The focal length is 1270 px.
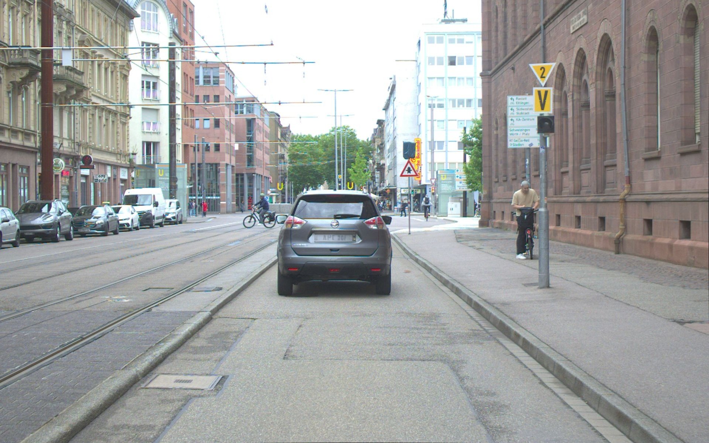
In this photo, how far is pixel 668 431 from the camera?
7883 mm

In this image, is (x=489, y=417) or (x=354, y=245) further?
(x=354, y=245)

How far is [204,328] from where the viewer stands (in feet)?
47.1

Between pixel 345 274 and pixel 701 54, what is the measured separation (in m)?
10.4

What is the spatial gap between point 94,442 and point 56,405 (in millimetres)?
951

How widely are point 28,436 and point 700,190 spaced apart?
19.5 m

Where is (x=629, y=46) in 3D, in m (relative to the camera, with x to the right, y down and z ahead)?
(6.87, -4.21, 31.35)

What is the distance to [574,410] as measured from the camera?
936 cm

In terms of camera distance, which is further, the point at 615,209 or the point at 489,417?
the point at 615,209

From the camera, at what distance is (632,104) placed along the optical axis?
102 ft

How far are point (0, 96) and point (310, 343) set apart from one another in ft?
157

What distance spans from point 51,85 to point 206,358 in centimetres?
5839

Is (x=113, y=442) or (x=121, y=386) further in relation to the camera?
(x=121, y=386)

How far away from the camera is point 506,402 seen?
381 inches

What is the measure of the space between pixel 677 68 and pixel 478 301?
1032cm

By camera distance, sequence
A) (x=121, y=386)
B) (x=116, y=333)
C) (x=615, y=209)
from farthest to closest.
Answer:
(x=615, y=209) > (x=116, y=333) > (x=121, y=386)

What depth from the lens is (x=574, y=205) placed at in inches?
1530

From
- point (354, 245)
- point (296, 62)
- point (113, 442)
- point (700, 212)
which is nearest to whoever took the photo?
point (113, 442)

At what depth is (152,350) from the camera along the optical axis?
39.3ft

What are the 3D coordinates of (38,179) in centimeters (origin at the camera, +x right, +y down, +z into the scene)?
(-1631, -196, 6582)

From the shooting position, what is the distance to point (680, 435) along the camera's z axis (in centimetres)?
776

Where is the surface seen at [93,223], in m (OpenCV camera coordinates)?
(-11.93, 0.31, 58.45)

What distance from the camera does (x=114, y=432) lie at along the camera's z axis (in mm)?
8389
